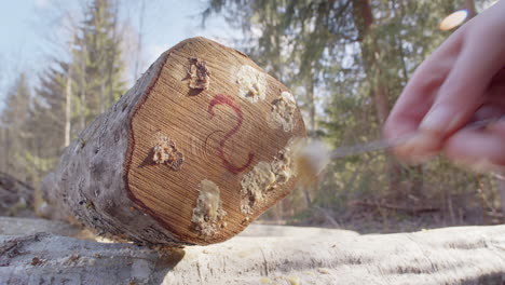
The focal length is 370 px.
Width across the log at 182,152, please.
~13.0 cm
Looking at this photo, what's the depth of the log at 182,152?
~24.8 cm
